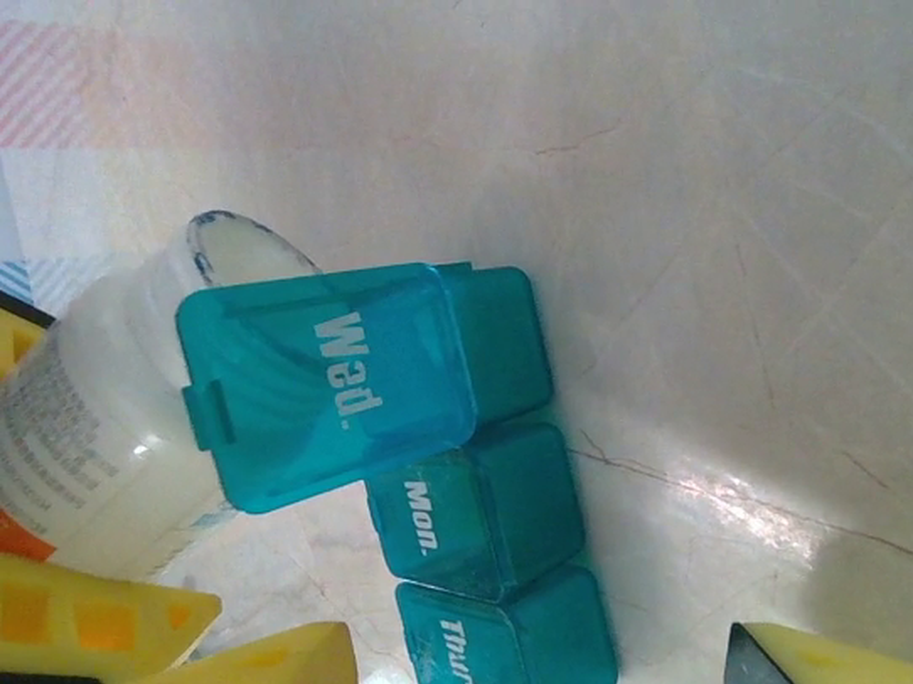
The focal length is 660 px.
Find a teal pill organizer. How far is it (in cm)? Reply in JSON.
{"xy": [517, 669], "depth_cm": 11.3}
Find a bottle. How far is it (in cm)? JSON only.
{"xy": [110, 489], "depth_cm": 10.4}
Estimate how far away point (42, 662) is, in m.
0.110
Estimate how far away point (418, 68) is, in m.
0.129
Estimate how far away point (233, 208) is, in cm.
20.4
